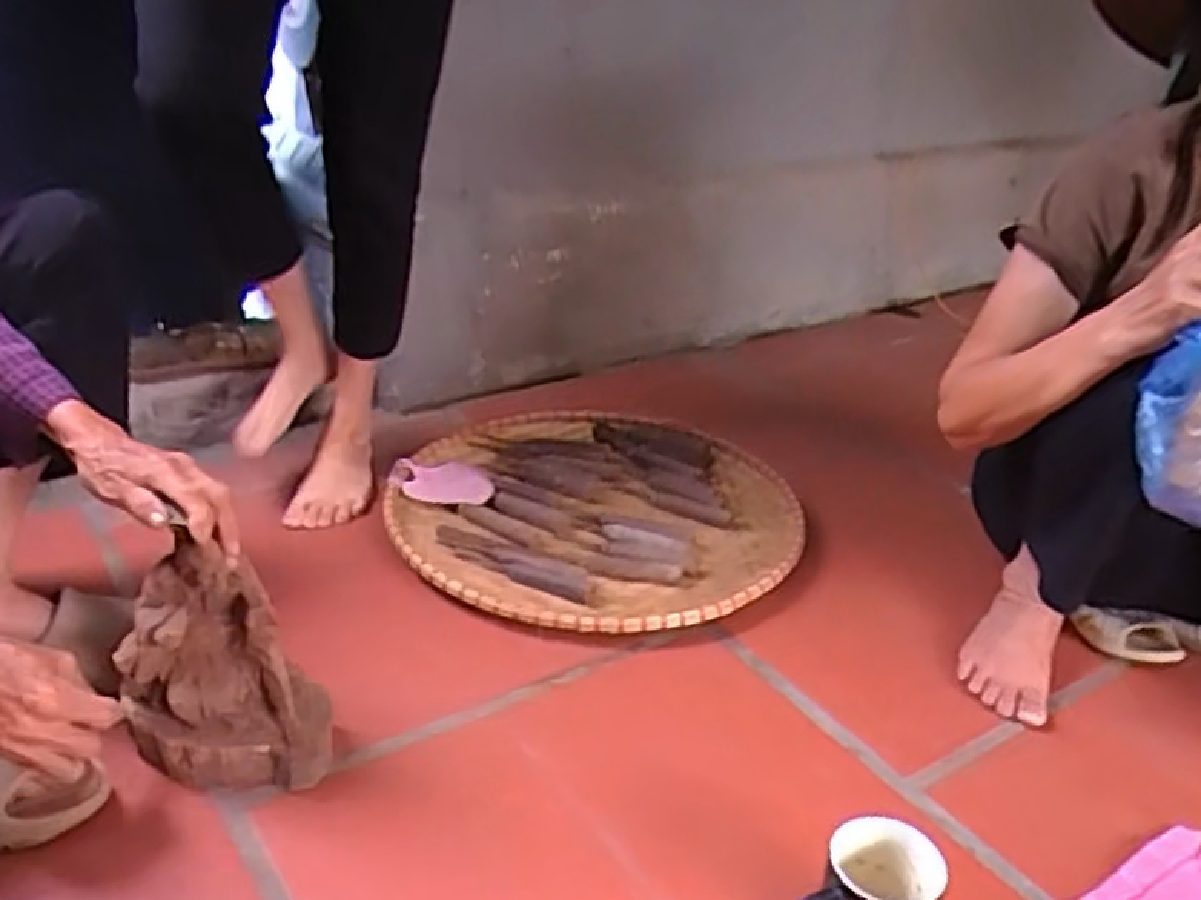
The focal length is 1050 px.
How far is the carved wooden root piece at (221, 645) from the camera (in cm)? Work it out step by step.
Edge pixels: (175, 536), (318, 783)
Actual span ≈ 23.6 cm
Span in the image = √((318 − 175)² + (783 − 536)²) = 285 px
Distance from the camera = focal length × actual span / span in the image = 1050 × 23.6 / 285 = 86.9 cm
